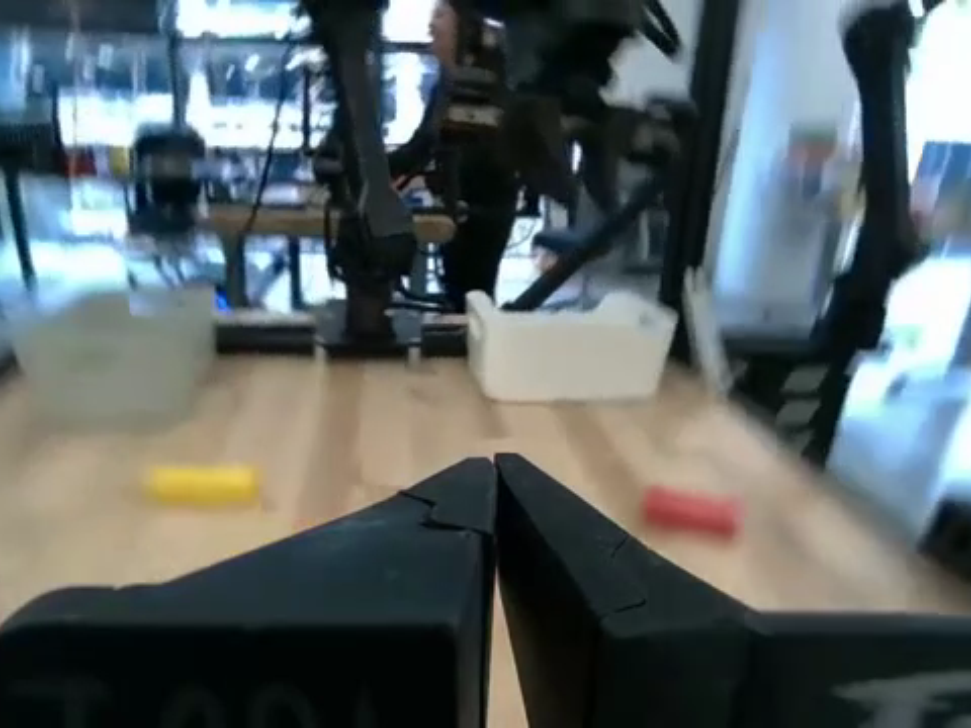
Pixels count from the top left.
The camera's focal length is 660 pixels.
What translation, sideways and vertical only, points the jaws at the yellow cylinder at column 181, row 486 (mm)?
That's 182 mm left and 174 mm down.
